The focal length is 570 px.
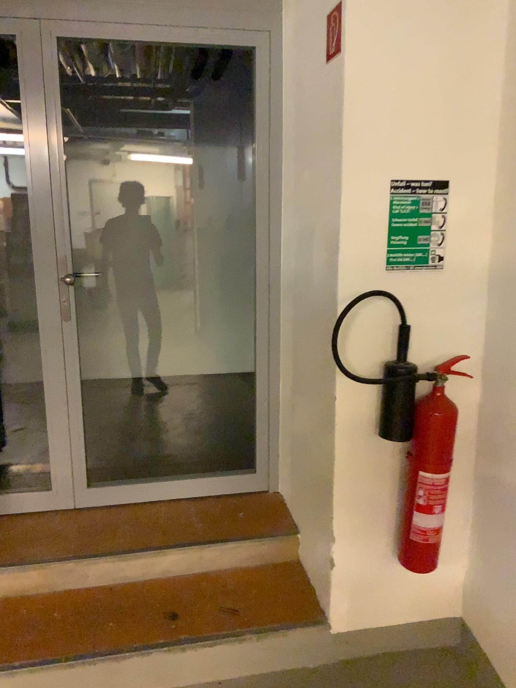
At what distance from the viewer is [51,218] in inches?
92.9

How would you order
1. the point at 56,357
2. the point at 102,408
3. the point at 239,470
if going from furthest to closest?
the point at 102,408 → the point at 239,470 → the point at 56,357

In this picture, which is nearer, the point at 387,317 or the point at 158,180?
the point at 387,317

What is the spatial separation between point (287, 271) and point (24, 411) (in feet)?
10.2

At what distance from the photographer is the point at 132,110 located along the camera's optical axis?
14.3ft

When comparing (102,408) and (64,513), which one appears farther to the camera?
(102,408)

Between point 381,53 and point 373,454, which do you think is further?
point 373,454

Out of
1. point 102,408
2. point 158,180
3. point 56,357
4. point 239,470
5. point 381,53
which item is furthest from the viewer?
point 158,180

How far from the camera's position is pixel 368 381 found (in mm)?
1890

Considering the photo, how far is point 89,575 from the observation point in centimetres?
223

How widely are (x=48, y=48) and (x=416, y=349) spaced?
5.91 feet

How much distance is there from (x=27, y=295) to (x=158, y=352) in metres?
1.13

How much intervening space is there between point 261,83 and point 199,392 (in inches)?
102

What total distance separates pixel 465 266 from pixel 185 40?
1416mm

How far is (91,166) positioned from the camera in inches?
174

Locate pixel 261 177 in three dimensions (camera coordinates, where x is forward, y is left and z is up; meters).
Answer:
(2.54, -0.02, 0.70)

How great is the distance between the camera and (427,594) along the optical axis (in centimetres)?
213

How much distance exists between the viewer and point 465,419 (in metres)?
2.01

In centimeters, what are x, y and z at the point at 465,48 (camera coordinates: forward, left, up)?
(176, -64, 88)

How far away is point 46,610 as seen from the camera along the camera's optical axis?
2.08 metres

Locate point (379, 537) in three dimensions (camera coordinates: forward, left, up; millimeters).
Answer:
(2035, -432, -712)

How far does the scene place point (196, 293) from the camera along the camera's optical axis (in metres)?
4.73

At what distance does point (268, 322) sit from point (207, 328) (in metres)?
2.27
